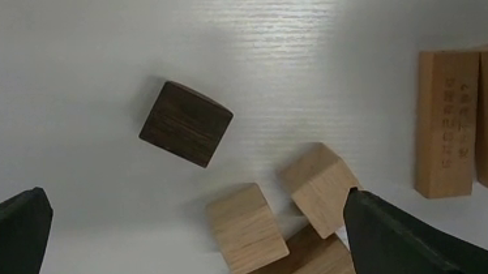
If the arm was aimed at the dark brown cube at column 188, row 123 but stopped at the light tan wooden cube at column 319, row 180, on which side of its target did it miss, left or right?
Answer: right
If you number the objects in this photo along a horizontal line so that the light tan wooden cube at column 319, row 180 gets a larger number than the dark brown cube at column 188, row 123, do you start counting from the right or left?
Answer: left
If a loop walks image rows from top to bottom, which of the dark brown cube at column 188, row 123 or the light tan wooden cube at column 319, row 180 does it hit first?
Answer: the dark brown cube
